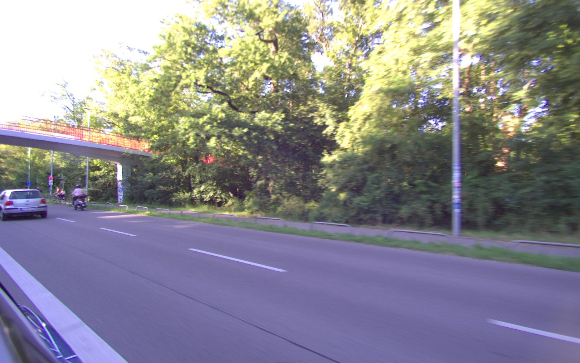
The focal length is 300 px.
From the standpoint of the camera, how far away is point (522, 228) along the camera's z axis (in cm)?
996

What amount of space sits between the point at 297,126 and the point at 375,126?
423 centimetres

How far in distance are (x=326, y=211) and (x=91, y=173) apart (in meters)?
30.3

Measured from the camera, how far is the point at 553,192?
31.4ft

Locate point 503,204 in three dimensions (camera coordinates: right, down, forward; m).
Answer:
(7.94, 0.87, 10.99)

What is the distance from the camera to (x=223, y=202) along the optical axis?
88.2 feet

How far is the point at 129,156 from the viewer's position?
27391 mm

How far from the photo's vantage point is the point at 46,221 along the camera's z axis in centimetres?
1339

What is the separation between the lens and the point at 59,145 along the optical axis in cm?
2558

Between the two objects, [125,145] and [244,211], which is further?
[125,145]

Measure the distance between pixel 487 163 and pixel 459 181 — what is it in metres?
3.56

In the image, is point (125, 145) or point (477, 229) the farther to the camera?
point (125, 145)

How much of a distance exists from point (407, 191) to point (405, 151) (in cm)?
157

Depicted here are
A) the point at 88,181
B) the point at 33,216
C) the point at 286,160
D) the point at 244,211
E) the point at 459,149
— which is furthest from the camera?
the point at 88,181

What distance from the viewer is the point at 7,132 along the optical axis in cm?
2240

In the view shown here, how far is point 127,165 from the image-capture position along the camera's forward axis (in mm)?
31037

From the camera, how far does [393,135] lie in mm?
11456

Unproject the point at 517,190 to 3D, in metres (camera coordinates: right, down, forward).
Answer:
(7.80, 0.33, 10.15)

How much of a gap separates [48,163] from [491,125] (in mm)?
63817

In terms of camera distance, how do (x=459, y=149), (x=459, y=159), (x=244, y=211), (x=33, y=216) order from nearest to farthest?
1. (x=459, y=149)
2. (x=459, y=159)
3. (x=33, y=216)
4. (x=244, y=211)

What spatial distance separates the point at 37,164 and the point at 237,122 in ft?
199

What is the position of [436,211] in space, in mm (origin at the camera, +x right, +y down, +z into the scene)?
(5754, 1132, 11449)
